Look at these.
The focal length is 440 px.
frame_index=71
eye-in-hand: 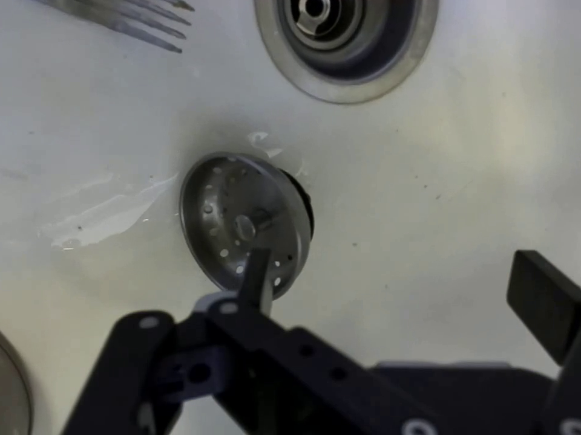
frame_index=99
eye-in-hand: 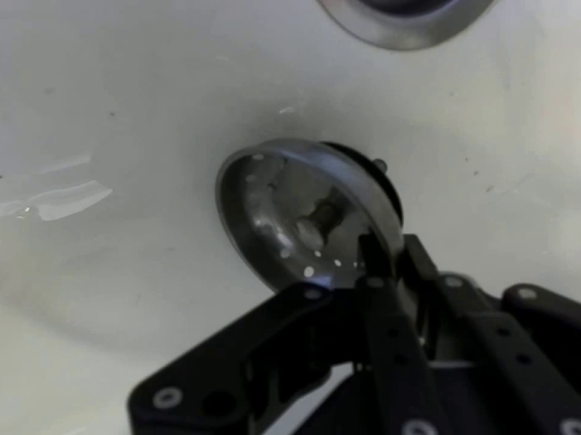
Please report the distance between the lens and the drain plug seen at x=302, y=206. 173 millimeters.
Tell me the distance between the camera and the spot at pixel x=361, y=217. 161 millimeters.
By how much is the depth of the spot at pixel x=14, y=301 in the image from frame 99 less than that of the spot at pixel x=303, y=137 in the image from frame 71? 76 millimeters.
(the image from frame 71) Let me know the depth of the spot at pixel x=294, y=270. 231 millimeters.
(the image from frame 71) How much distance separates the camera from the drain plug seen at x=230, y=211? 247 millimeters.
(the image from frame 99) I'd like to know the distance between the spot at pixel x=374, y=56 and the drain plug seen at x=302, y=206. 76 millimeters.
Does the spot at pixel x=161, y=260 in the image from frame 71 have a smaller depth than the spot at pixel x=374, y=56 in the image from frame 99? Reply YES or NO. NO.
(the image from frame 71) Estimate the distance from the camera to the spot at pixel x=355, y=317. 319 millimeters.
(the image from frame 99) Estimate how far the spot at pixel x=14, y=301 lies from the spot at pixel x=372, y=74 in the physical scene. 179 millimeters.
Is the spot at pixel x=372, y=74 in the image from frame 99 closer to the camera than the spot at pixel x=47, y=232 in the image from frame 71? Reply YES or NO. YES.
